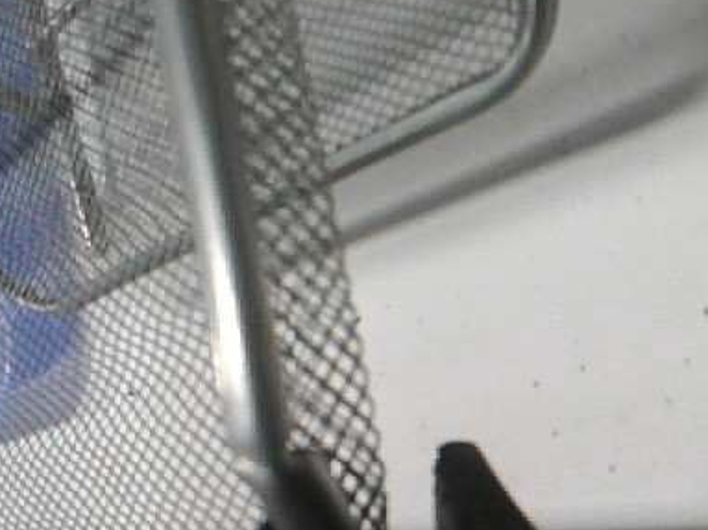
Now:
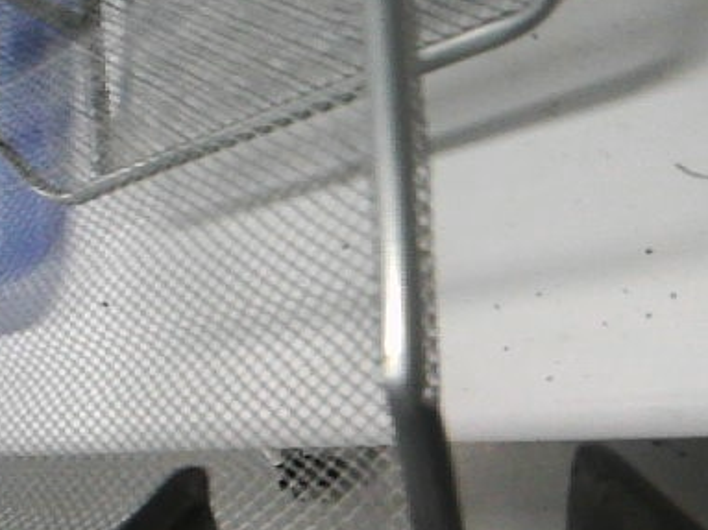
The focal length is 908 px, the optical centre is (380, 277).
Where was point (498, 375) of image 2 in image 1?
[554, 464]
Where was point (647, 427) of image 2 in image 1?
out of view
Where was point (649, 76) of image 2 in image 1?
[676, 96]
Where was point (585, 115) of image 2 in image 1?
[605, 150]
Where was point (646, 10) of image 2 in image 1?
[659, 14]
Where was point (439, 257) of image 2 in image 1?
[465, 327]
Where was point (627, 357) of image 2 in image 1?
[703, 441]
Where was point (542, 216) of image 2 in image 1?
[575, 275]
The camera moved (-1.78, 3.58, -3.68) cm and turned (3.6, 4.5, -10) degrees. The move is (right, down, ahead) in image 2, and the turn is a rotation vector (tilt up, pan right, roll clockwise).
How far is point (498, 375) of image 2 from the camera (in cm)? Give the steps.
In image 1: (554, 464)
Lens distortion: small
With the camera's turn undone = (554, 464) rotated by (-3.6, -4.5, 10) degrees = (443, 543)
Parallax in y = 543 - 375 = 168 px
Pixels from centre = 543 - 277 = 266 px
Depth = (focal length · move down - pixels from centre · move ahead) / parallax = (908 · 3.58 - 266 · (-3.68)) / 168 = (3250.64 - (-978.88)) / 168 = 4229.52 / 168 = 25.2 cm
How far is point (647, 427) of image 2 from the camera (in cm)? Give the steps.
In image 1: out of view, so can't triangulate
Depth by eye ≈ 22.5 cm
